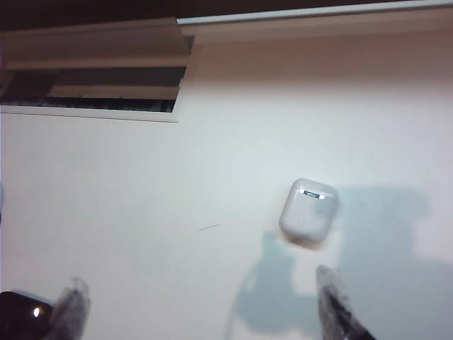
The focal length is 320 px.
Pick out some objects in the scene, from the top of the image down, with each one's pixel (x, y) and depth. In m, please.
1. white earbud case: [310, 208], 0.291 m
2. black glossy object: [22, 317], 0.341 m

